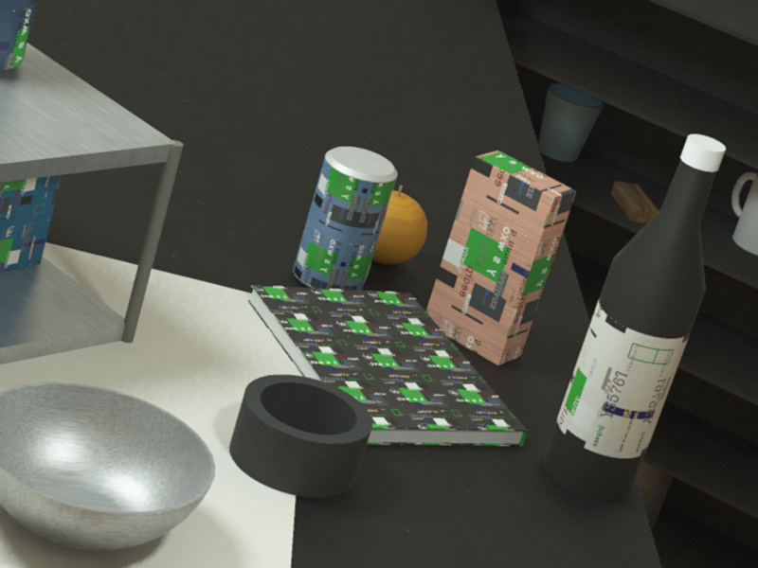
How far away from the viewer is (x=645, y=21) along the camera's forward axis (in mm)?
3202

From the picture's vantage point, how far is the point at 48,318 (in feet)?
5.913

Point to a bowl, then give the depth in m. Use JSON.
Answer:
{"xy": [98, 466], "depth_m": 1.625}

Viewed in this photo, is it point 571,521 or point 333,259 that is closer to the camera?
point 571,521

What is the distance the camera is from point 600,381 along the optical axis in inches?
70.07

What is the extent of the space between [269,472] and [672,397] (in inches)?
67.90

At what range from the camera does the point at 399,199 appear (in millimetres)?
2093

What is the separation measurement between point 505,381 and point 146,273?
0.346 metres

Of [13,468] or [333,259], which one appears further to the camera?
[333,259]

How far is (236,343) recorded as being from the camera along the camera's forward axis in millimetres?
1888

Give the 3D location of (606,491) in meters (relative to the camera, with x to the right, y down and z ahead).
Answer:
(0.183, 0.167, 1.814)

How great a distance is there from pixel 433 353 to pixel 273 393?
235 mm

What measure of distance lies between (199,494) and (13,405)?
0.160 m

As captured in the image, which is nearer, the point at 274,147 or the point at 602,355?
the point at 602,355

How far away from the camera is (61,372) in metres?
1.761

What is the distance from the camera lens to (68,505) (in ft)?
4.854

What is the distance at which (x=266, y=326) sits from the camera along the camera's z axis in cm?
193.0

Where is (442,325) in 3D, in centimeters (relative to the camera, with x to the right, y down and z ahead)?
(5.7, 3.7, 201.2)
